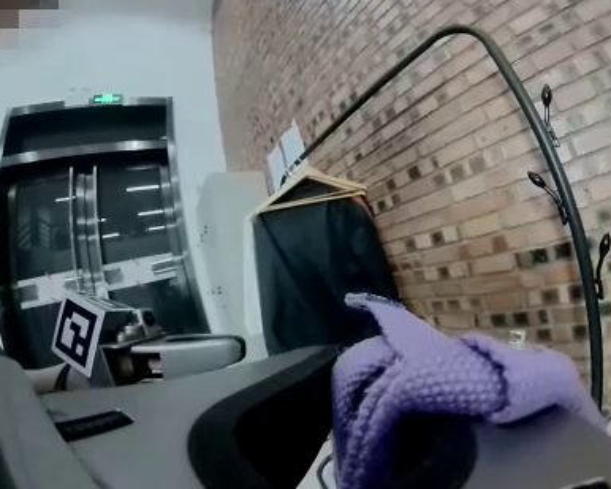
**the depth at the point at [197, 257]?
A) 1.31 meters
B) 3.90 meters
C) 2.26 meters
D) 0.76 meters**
C) 2.26 meters

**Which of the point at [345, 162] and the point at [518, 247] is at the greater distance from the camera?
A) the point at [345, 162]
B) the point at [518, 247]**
A) the point at [345, 162]

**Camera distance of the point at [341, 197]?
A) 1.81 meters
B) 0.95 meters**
B) 0.95 meters

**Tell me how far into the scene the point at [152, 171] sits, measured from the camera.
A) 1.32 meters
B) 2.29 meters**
B) 2.29 meters

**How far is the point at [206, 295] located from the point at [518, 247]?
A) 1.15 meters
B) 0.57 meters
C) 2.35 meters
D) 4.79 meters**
C) 2.35 meters

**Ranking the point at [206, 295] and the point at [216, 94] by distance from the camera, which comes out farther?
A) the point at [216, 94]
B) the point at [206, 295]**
A) the point at [216, 94]

